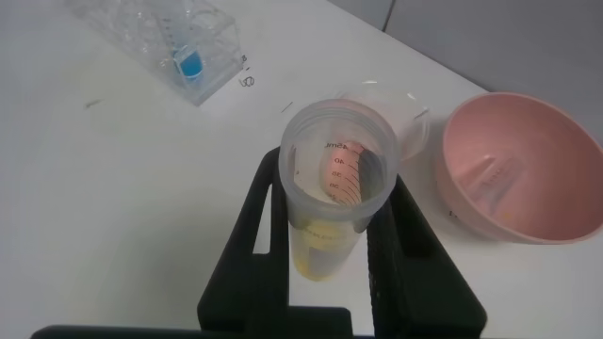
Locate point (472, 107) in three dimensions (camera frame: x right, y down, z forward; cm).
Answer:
(17.2, -6.5, 30.2)

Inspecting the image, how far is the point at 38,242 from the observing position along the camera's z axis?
0.29 meters

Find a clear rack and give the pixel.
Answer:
(161,27)

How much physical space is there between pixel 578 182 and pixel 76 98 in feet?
1.78

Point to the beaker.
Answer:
(409, 132)

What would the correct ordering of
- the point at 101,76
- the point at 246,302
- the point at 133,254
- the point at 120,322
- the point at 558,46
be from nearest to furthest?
the point at 246,302 < the point at 120,322 < the point at 133,254 < the point at 558,46 < the point at 101,76

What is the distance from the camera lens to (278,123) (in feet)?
1.18

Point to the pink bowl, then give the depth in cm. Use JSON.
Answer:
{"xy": [528, 161], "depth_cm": 32.0}

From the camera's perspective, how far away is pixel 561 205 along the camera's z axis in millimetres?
288

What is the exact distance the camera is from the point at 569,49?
308mm

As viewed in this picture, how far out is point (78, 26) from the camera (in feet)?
1.36

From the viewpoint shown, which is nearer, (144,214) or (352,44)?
(144,214)

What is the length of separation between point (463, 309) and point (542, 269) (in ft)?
1.05

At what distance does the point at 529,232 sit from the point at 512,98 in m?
0.13

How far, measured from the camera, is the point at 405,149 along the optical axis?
1.160ft

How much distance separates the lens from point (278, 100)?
375mm

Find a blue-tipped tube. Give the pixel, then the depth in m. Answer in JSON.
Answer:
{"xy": [191, 64], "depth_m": 0.335}

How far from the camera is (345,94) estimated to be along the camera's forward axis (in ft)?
1.26

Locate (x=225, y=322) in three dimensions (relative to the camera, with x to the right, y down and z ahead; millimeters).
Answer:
(-16, 32, 65)

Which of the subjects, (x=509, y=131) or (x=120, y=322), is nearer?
(x=120, y=322)
